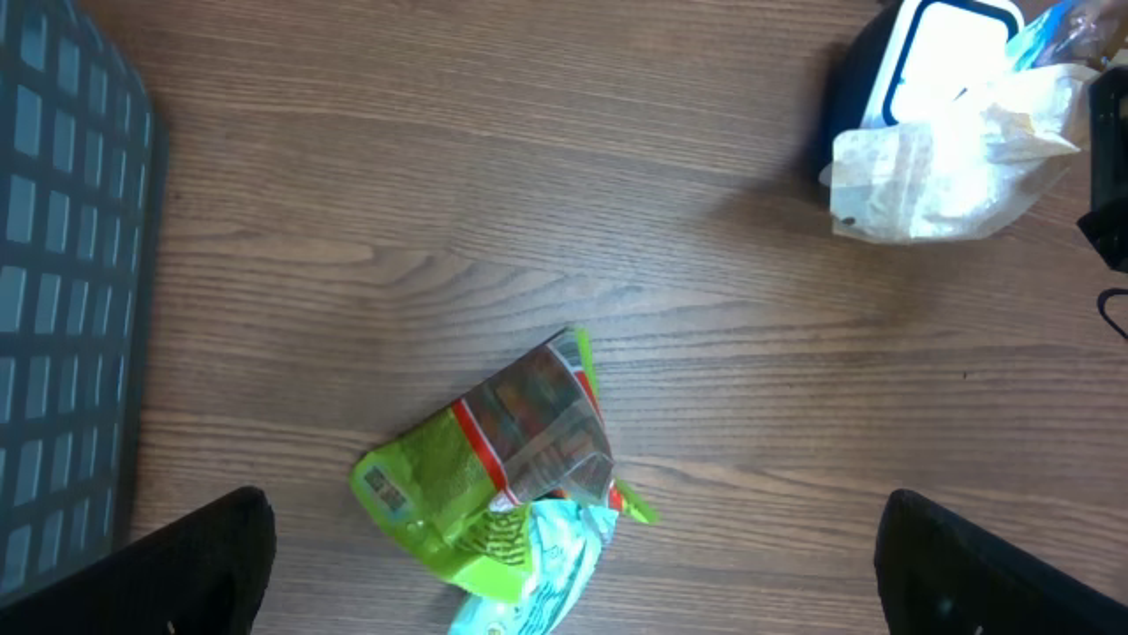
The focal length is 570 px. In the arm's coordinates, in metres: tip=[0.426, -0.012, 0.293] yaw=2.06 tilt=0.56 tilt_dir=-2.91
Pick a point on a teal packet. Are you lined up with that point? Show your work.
Teal packet: at (570, 526)
Going straight down, the gripper lands at: (495, 408)
Gap right in the image ~ 0.044 m
Gap up in the image ~ -0.068 m
Image right, in the arm's axes = (cos(yaw), sin(yaw)) = (cos(2.06), sin(2.06)) = (-0.470, 0.883)
Image up, in the arm's axes = (-sin(yaw), cos(yaw)) = (-0.883, -0.470)
Move = gap right * image right + gap up * image up = 0.044 * (-0.470, 0.883) + (-0.068) * (-0.883, -0.470) = (0.039, 0.071) m
New position = tip + move = (0.426, -0.012) + (0.039, 0.071) = (0.465, 0.059) m
Length of the move = sqrt(0.039**2 + 0.071**2) = 0.081 m
Lined up (within 0.02 m)? 0.081 >= 0.02, so no
